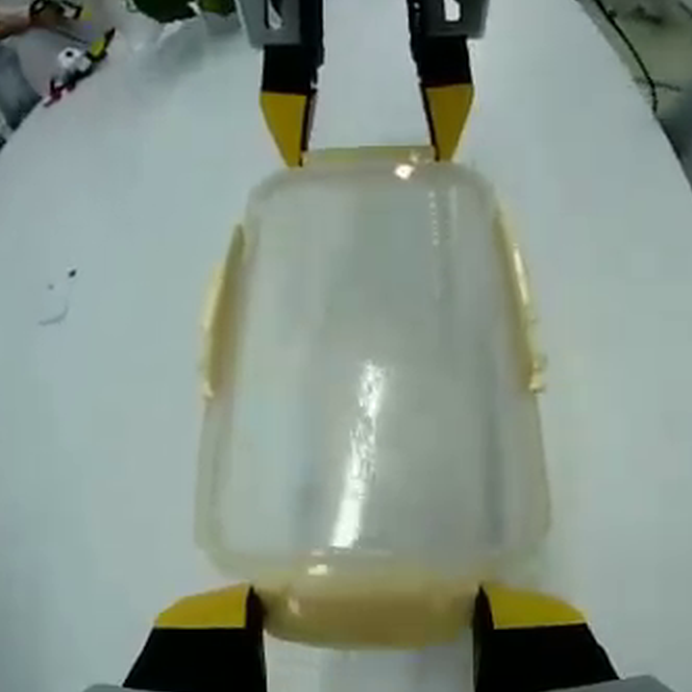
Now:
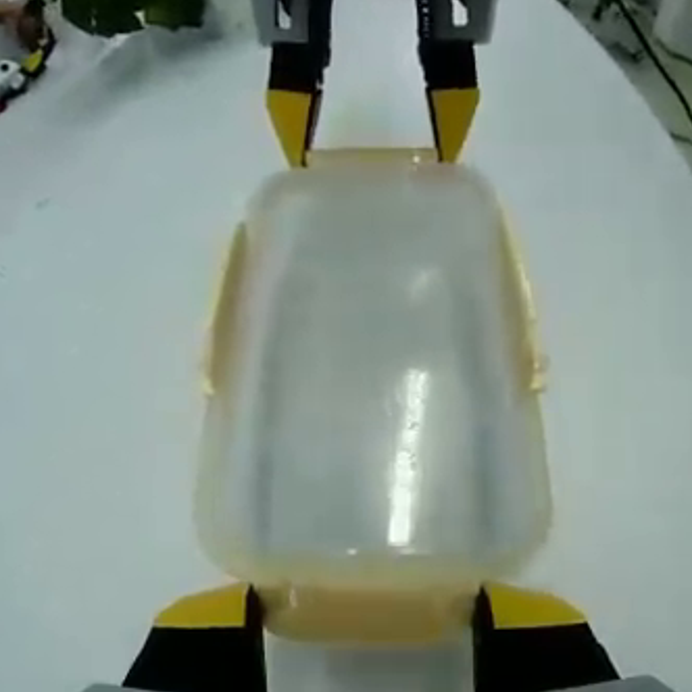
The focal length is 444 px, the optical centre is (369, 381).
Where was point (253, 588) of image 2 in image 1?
on the gripper
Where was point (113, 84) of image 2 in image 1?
[175, 64]
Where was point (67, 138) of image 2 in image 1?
[146, 102]
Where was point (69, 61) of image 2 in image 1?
[131, 45]
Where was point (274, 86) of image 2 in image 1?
moved
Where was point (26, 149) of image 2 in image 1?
[108, 113]
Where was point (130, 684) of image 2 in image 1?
on the gripper
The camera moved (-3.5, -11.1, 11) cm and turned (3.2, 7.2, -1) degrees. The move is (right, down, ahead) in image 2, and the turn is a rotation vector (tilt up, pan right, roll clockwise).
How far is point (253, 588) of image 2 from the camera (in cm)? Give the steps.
Same point in image 1: it moves with the camera, so can't triangulate
Depth by eye ≈ 10.4 cm
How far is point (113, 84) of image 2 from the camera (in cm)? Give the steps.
Same point in image 1: (175, 64)
Lens distortion: too large to triangulate
Depth by eye ≈ 42.3 cm
